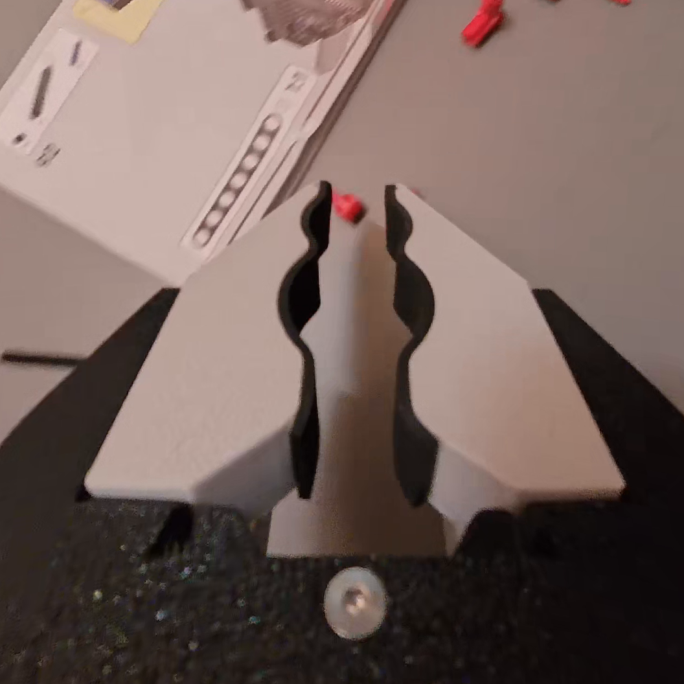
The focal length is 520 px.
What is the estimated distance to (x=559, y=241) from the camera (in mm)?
167

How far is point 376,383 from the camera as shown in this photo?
6.94 inches

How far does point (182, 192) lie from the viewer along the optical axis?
18.5 centimetres

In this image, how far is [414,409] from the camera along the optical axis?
0.253ft

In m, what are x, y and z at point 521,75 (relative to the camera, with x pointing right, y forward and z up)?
(0.064, 0.169, 0.095)

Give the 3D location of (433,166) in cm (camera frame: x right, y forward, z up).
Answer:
(3.2, 17.4, 6.3)

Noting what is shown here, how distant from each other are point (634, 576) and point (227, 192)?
0.531 ft

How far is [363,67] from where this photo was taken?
0.587 feet

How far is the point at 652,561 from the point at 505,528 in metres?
0.02

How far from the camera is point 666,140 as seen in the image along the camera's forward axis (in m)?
0.16

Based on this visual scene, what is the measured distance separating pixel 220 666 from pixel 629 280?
0.16 metres

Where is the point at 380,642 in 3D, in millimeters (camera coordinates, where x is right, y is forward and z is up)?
(4, 54, -26)

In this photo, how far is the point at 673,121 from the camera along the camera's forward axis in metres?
0.16

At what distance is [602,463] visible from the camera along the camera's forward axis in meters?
0.07

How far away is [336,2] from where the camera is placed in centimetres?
17.5
